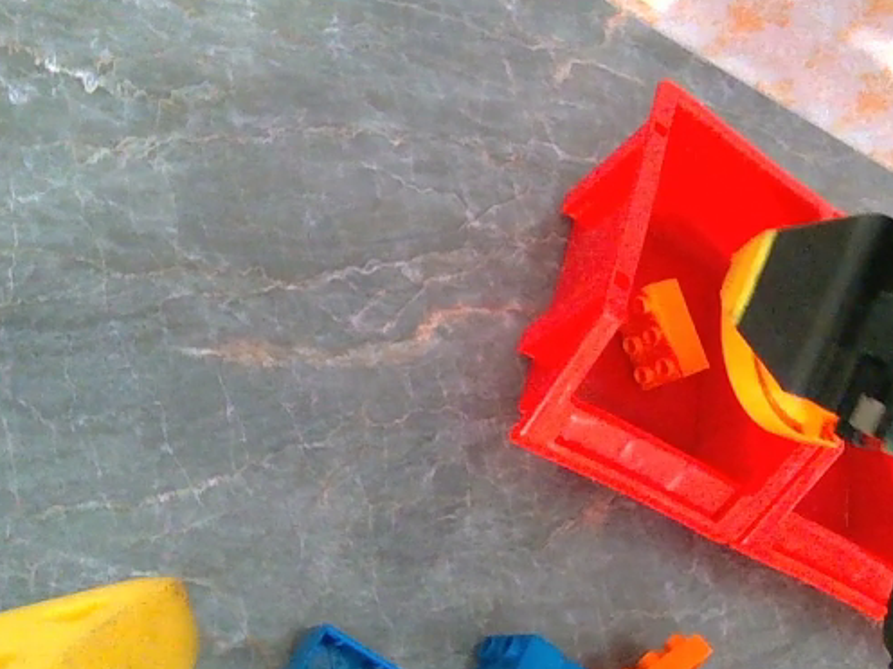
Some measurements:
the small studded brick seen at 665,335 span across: 3.6 centimetres
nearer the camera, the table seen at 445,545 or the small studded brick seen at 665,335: The table
